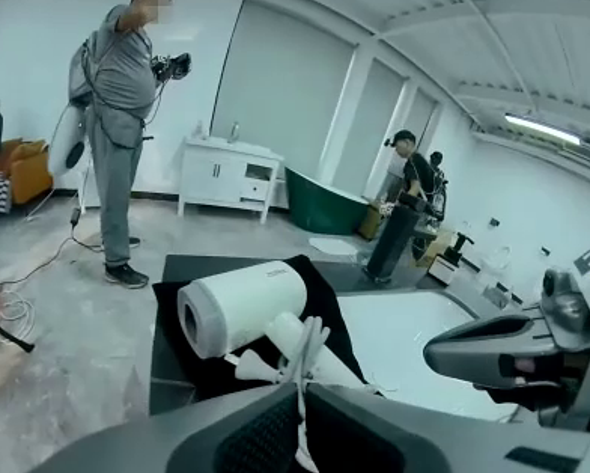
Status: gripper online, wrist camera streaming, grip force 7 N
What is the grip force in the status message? 7 N
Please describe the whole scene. A white hair dryer with its cord bundled up lies on a black cloth on a table, with dark gripper parts at the edges of the view. Behind it is a bright room with white walls, a white cabinet and a green bathtub. People are standing in the room, and one on the left is wearing grey clothes and holding up an arm.
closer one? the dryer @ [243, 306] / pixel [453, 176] the dryer @ [243, 306]
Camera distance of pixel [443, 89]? approximately 3.1 meters
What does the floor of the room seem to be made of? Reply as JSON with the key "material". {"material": "concrete"}
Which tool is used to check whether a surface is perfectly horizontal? A spirit level
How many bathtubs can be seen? There is one bathtub.
